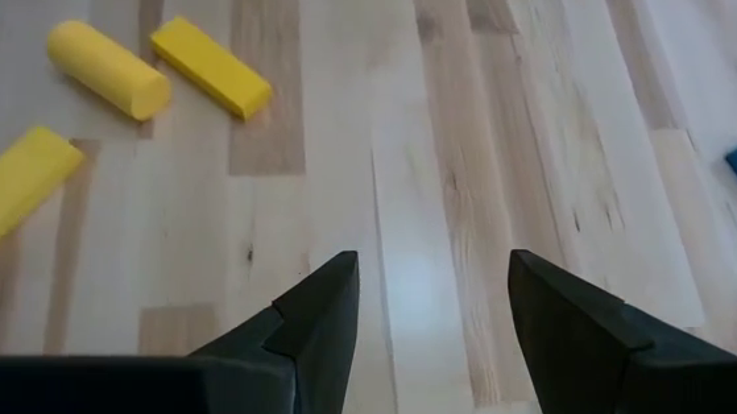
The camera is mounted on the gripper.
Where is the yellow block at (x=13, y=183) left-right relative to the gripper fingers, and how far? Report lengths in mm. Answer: left 206
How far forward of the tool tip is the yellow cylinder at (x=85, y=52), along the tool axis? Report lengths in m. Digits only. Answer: 0.15
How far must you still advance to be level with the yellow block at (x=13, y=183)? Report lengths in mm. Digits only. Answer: 111
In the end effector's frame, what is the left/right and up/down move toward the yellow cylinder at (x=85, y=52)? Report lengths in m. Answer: left 0.18 and up 0.05
